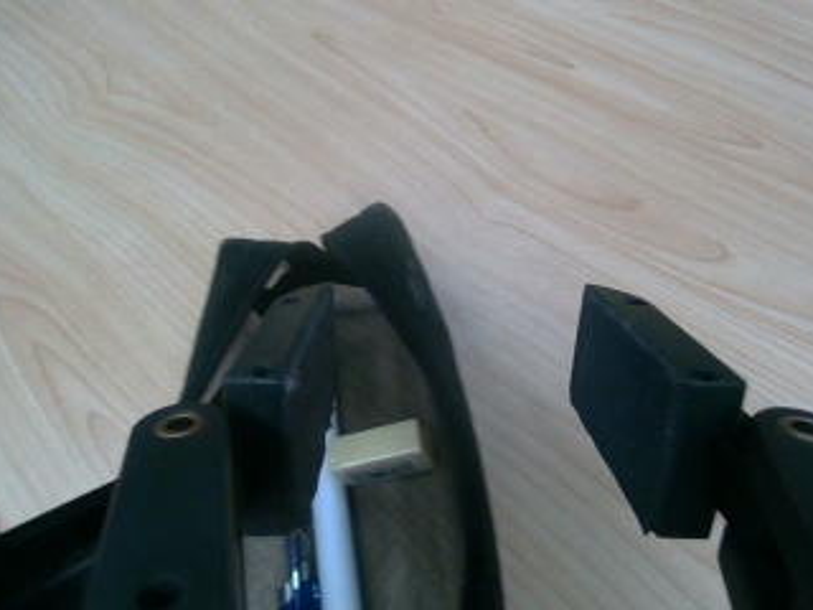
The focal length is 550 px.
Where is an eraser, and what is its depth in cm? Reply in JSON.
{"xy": [377, 453], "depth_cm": 18.4}
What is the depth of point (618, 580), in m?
0.18
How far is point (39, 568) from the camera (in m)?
0.06
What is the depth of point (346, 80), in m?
0.31
